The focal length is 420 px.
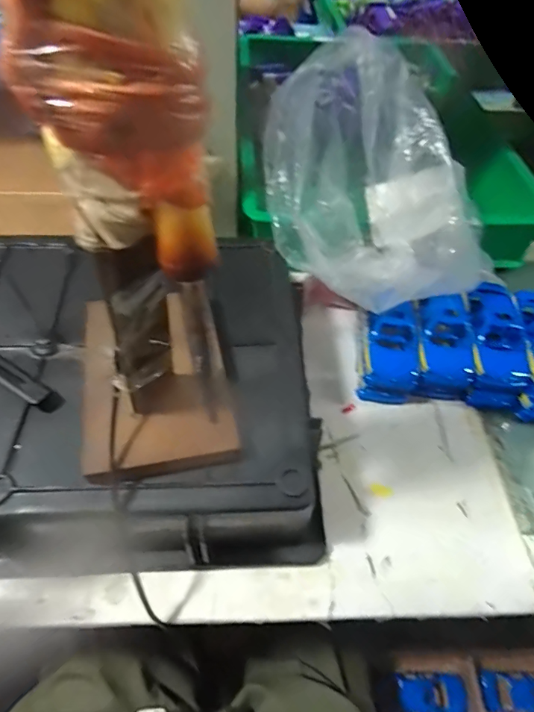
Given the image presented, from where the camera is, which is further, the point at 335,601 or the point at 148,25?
the point at 335,601

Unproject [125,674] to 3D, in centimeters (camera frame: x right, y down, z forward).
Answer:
(-15.6, 35.2, 47.0)

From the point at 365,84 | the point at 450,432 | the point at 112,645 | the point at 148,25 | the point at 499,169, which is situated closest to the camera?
the point at 148,25

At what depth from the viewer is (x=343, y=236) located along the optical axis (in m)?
0.458

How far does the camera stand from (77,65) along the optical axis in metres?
0.116

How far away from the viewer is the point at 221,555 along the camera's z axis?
1.060 feet

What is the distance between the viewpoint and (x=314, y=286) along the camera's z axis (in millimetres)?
496

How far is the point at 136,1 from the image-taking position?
4.28 inches

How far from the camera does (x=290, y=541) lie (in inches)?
13.38

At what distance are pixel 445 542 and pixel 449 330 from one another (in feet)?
0.673

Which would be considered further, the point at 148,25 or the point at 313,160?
the point at 313,160

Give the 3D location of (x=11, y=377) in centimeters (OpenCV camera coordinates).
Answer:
(-19.3, 1.6, 32.1)

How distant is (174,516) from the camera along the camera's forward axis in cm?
27.9

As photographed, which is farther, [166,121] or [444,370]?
[444,370]

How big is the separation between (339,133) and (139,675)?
62.0 centimetres

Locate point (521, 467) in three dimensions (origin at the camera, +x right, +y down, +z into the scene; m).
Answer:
(0.236, 0.103, 0.393)

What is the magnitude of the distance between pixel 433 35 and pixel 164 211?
95.4 centimetres

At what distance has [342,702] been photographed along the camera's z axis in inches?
17.98

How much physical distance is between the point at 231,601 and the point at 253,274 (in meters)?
0.277

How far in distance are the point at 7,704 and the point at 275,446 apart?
0.438 m

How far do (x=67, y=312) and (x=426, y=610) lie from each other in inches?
14.79

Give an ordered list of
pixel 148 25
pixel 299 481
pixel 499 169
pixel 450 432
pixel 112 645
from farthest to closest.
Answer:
pixel 499 169 > pixel 112 645 > pixel 450 432 > pixel 299 481 > pixel 148 25

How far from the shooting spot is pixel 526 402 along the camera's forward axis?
42.0 cm
